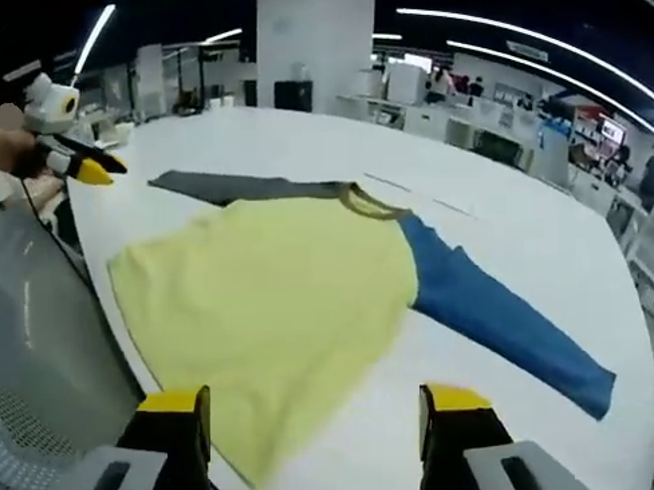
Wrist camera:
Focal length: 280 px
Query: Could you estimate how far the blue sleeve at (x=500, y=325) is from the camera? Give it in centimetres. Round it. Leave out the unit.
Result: 27
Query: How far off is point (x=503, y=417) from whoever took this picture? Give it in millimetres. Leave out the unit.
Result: 188
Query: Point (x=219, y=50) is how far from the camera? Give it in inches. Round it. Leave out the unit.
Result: 179
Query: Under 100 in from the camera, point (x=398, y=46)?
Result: No
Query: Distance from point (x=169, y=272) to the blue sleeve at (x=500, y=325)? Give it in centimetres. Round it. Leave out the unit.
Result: 41
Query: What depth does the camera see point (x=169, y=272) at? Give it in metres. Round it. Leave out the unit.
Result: 0.32
